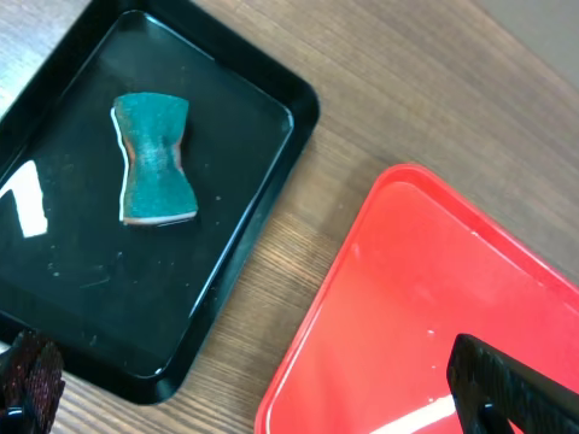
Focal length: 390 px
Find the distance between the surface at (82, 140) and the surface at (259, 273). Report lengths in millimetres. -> Looks like 174 millimetres.
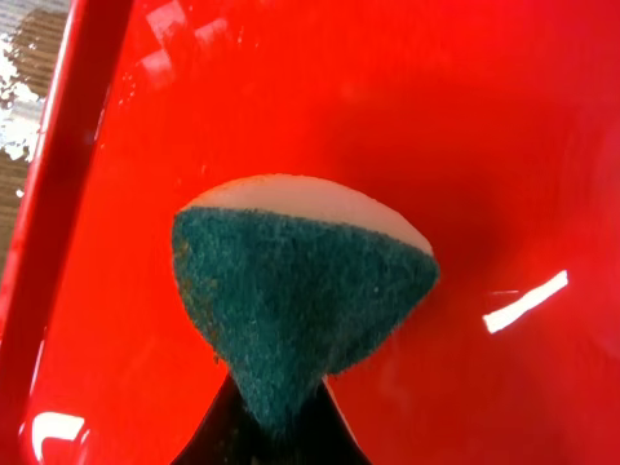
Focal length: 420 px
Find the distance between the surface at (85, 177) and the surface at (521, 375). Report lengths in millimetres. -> Looks like 195 millimetres.
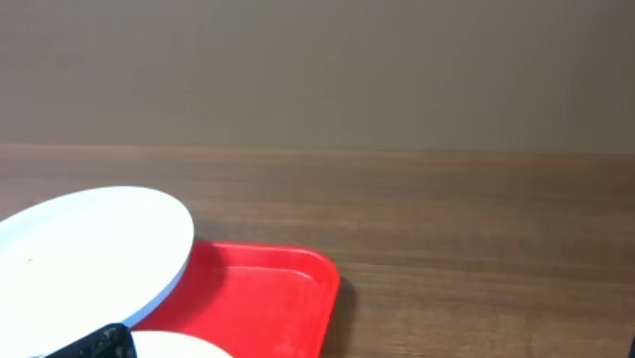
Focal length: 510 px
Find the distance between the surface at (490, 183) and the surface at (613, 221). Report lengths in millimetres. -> Looks like 128 millimetres.
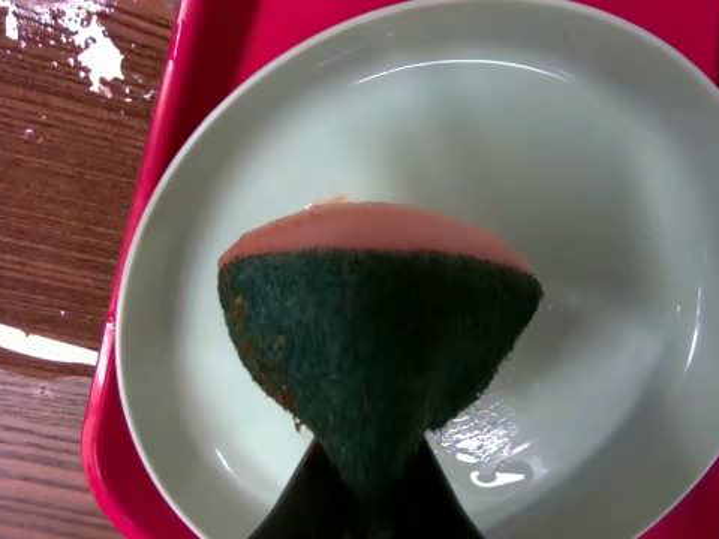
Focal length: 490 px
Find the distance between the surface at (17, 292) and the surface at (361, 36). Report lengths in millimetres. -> Looks like 117 millimetres.
